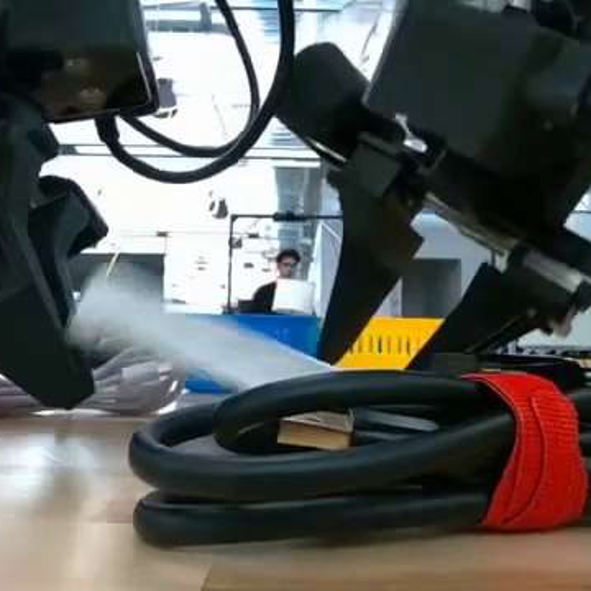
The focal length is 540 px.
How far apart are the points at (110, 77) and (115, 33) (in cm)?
2.3
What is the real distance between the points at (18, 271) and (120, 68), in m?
0.078
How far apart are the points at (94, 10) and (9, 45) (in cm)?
2.8
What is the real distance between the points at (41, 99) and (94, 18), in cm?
4.0
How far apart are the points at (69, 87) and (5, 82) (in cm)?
2.2
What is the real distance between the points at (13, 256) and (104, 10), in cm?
8.1
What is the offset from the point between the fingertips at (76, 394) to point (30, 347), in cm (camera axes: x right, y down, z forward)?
-0.8, -1.7, -1.4
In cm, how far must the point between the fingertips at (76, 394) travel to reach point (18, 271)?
4.3
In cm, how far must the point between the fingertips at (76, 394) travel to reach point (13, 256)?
4.7
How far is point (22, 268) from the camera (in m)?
0.154
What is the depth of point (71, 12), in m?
0.165
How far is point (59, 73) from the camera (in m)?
0.178
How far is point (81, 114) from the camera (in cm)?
20.5
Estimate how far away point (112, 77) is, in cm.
18.6
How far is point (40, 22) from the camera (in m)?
0.163
